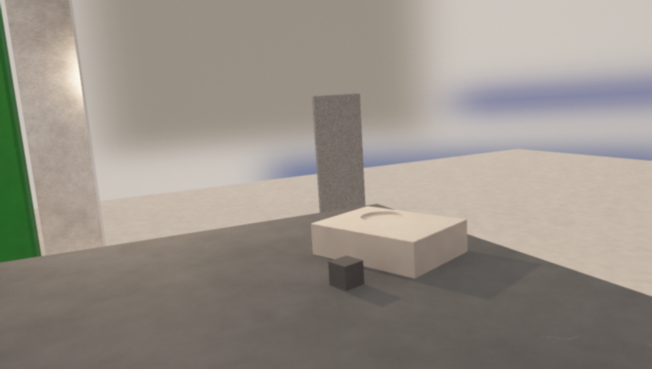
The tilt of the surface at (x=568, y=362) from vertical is 90°.
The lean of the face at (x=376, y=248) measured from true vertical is 0°.
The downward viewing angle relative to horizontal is 10°.
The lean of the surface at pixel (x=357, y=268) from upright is 0°.
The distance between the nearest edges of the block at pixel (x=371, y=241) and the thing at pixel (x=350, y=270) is 0.033 m.
